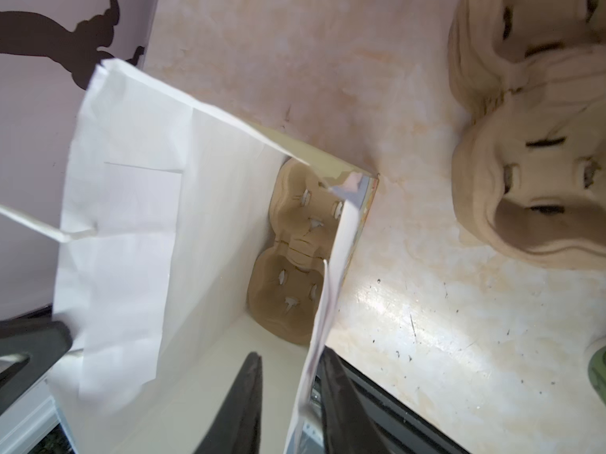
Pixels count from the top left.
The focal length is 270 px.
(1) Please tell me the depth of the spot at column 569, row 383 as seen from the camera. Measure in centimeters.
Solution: About 29.5 cm from the camera.
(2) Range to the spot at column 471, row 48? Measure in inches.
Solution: Approximately 7.1 in.
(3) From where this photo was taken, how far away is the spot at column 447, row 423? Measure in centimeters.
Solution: I'd estimate 34.2 cm.
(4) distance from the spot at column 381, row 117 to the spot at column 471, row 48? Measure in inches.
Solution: About 5.5 in.
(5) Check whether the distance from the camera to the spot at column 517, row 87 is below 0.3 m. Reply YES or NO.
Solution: YES
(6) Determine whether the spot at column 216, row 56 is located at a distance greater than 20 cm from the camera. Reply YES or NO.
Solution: YES
